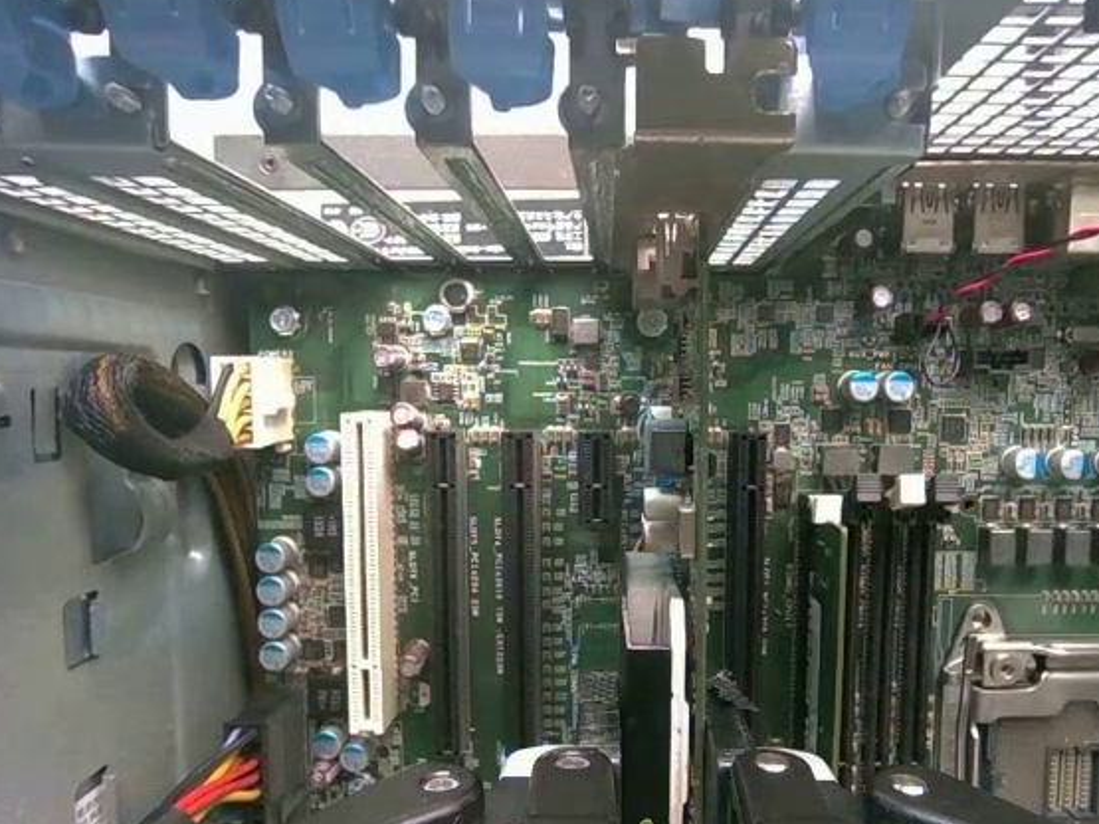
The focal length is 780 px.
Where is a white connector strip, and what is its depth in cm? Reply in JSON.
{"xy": [365, 428], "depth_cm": 20.3}
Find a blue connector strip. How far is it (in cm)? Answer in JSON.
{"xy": [171, 22], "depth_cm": 9.0}
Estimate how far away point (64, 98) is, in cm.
9.9
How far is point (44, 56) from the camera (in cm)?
9.4
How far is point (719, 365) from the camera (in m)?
0.21
